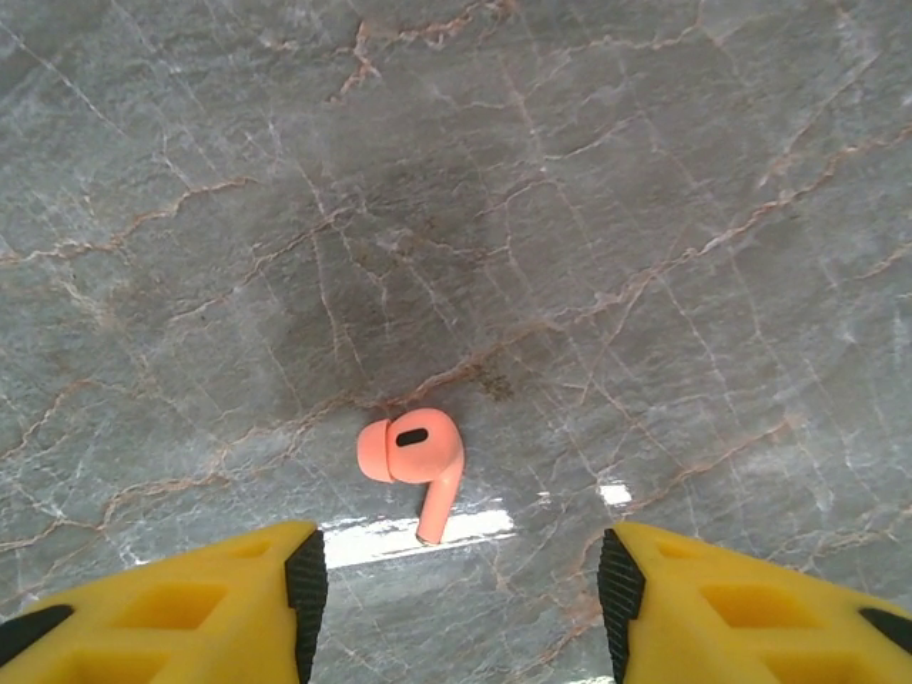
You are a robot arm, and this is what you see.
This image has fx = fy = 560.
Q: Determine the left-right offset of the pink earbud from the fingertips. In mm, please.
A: 9 mm to the left
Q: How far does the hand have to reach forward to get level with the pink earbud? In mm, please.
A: 22 mm
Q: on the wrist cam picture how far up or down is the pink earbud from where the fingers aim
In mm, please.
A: 3 mm up
